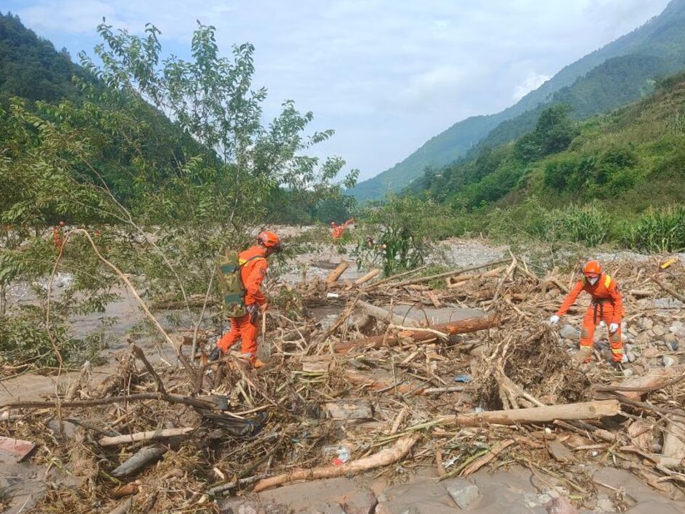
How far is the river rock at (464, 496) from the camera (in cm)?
363.7
